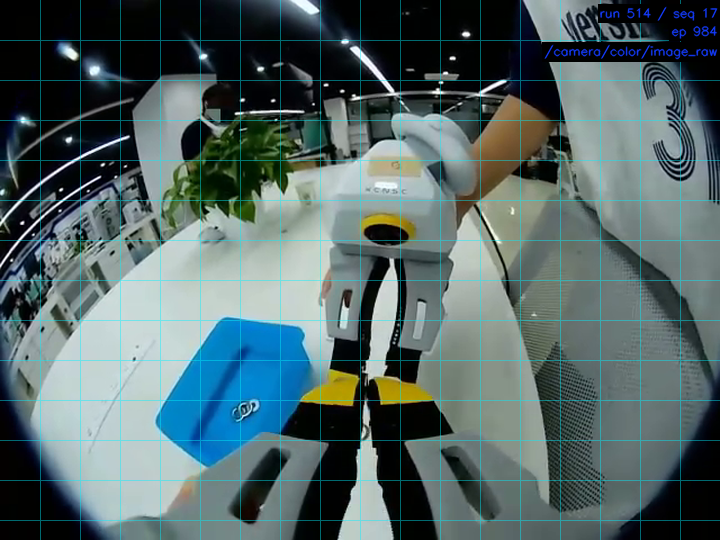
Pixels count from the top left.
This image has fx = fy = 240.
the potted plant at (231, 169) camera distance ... 16.5 inches.
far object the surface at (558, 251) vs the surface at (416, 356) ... The surface at (558, 251).
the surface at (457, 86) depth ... 163.2 inches.
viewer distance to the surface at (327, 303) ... 6.4 inches.
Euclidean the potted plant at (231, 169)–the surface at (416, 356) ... 19.8 inches.
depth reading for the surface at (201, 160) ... 18.0 inches.
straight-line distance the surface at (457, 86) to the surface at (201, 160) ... 244.4 inches.
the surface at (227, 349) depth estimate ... 9.9 inches.
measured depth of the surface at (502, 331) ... 9.9 inches.
